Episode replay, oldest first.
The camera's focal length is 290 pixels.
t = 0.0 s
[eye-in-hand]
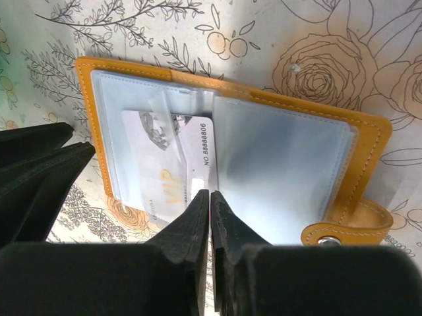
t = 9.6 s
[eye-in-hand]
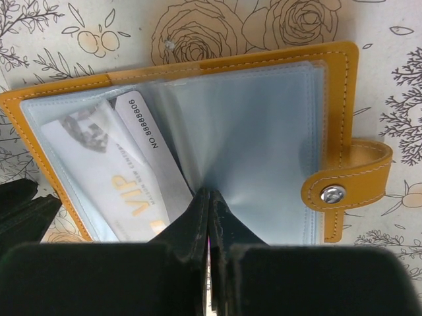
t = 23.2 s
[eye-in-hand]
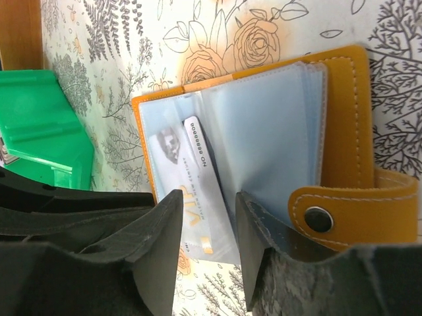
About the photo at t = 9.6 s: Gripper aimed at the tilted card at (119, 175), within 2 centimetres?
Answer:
no
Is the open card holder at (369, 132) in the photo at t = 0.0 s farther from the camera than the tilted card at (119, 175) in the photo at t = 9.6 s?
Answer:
no
